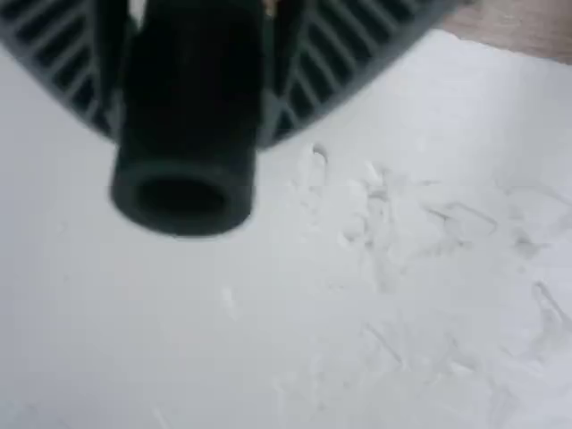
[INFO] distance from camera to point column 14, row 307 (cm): 22.5
